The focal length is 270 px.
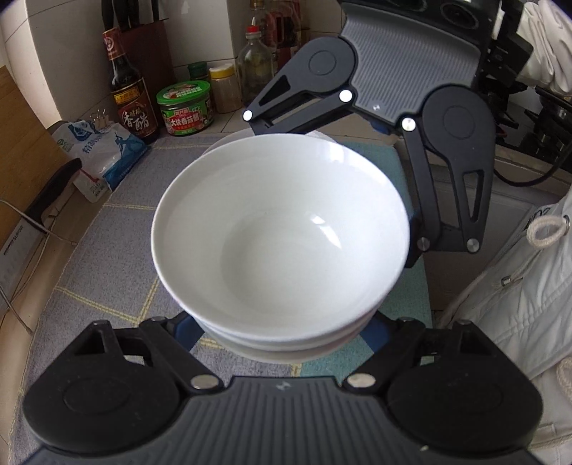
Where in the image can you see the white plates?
(222,143)

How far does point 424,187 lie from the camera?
118 mm

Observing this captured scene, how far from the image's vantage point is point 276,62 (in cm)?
52.0

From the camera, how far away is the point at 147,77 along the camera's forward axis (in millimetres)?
392

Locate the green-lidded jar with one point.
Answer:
(186, 107)

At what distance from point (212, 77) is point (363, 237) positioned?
1.573ft

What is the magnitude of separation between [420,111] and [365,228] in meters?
0.069

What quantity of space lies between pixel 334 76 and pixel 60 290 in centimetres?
37.2

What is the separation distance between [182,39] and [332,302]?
590 mm

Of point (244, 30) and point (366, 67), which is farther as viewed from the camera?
point (244, 30)

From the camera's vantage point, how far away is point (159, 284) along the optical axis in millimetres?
254

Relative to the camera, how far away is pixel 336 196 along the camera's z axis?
0.142 meters

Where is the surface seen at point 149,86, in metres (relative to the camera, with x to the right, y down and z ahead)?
(-0.257, -0.298, 0.406)

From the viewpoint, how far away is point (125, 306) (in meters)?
0.238

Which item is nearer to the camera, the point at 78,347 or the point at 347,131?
the point at 78,347

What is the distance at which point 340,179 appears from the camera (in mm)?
137

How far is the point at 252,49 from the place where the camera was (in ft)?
1.302

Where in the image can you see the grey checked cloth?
(104, 250)

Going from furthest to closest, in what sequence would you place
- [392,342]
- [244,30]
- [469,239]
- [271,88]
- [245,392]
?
[244,30], [271,88], [469,239], [392,342], [245,392]

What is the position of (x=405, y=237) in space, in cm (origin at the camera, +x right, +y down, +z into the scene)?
(4.8, -0.1, 9.6)
